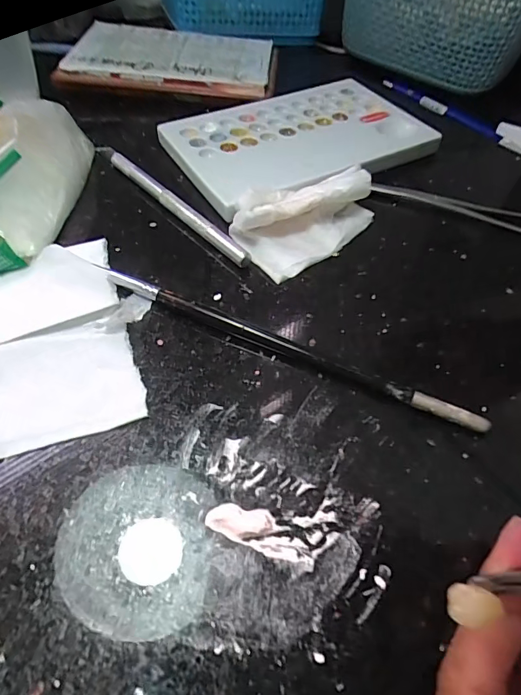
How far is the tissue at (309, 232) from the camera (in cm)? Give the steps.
Endpoints: (240, 246), (370, 174)
Real size ≈ 7.5 cm
Size in the image = √((370 − 240)² + (246 − 174)²) = 149 px
Focal length ≈ 430 px
Distance from the camera = focal length × real size / size in the image = 430 × 7.5 / 149 = 21.6 cm
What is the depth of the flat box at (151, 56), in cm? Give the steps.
Endpoints: (60, 60), (273, 84)
Real size ≈ 16.5 cm
Size in the image = √((273 − 60)² + (84 − 60)²) = 214 px
Distance from the camera = focal length × real size / size in the image = 430 × 16.5 / 214 = 33.2 cm
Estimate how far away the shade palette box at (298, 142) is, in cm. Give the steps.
Endpoints: (192, 185), (430, 126)
Real size ≈ 15.2 cm
Size in the image = √((430 − 192)² + (185 − 126)²) = 245 px
Distance from the camera = focal length × real size / size in the image = 430 × 15.2 / 245 = 26.7 cm
